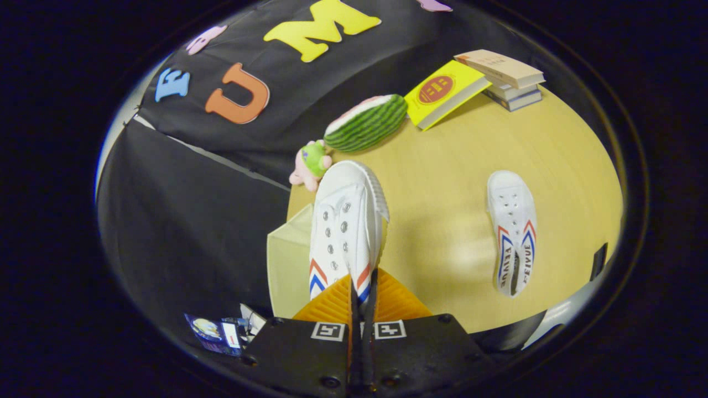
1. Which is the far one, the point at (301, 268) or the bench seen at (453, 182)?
The point at (301, 268) lies farther out.
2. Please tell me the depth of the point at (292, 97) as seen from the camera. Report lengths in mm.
Somewhere near 567 millimetres.
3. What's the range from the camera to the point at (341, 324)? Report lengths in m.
Its depth is about 0.066 metres.
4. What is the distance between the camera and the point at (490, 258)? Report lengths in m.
I'd estimate 0.230 metres.
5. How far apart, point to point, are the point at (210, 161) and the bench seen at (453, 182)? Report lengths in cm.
Close to 111.9 centimetres.
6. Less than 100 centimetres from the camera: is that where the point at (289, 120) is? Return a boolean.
true
